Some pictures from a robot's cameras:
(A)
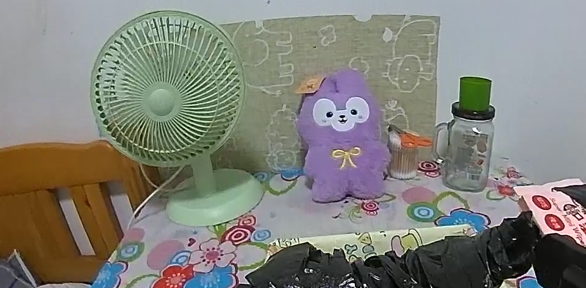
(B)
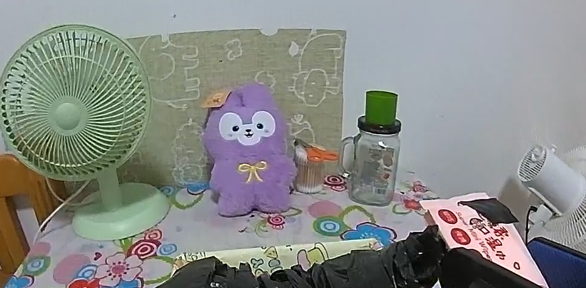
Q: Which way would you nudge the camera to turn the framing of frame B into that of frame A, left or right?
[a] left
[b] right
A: a
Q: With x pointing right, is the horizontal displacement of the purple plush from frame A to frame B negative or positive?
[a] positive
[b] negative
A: b
